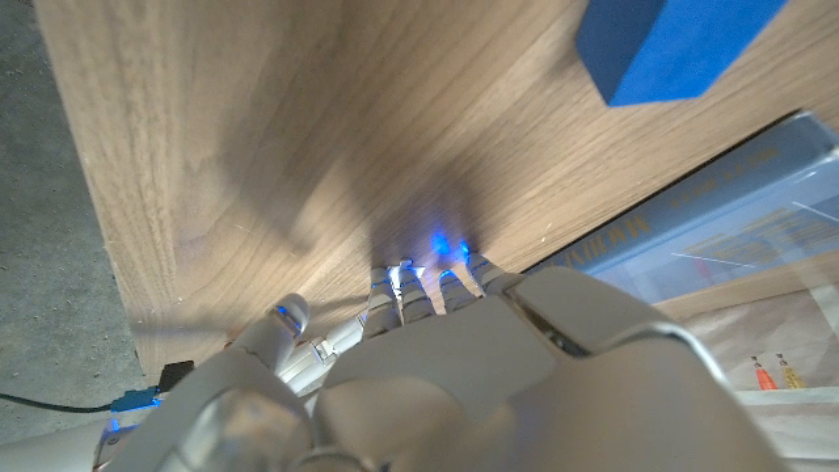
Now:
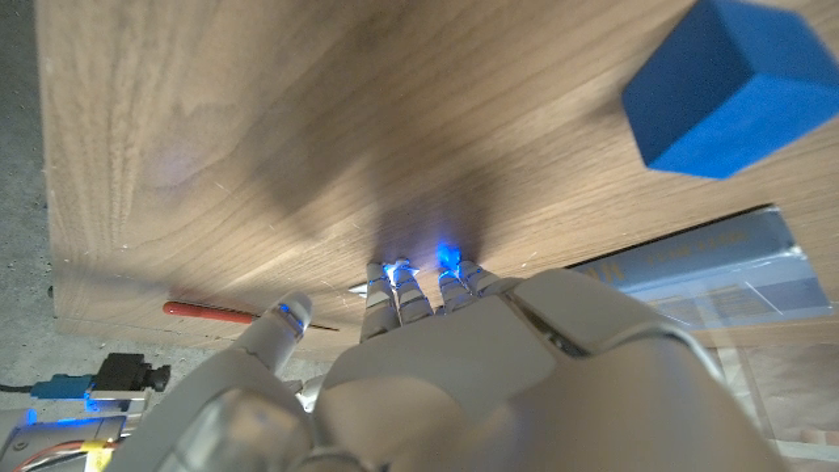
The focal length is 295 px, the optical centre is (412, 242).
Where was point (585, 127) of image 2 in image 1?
[552, 85]
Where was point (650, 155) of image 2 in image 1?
[609, 93]
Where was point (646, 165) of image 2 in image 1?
[608, 105]
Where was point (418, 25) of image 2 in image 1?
[359, 37]
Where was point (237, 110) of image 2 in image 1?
[234, 156]
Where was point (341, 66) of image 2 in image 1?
[305, 93]
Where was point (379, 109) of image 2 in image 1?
[350, 122]
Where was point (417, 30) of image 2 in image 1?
[359, 42]
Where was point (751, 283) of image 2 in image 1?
[803, 202]
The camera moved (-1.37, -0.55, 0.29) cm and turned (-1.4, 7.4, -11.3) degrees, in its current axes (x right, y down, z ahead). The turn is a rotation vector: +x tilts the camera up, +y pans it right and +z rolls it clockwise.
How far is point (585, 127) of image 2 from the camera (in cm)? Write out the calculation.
Match in image 1: (552, 85)
Lens distortion: small, but non-square pixels can throw off triangulation
Depth by eye ≈ 8.6 cm
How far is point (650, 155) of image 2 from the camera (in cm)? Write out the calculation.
Match in image 1: (609, 93)
Lens distortion: small, but non-square pixels can throw off triangulation
Depth by eye ≈ 6.6 cm
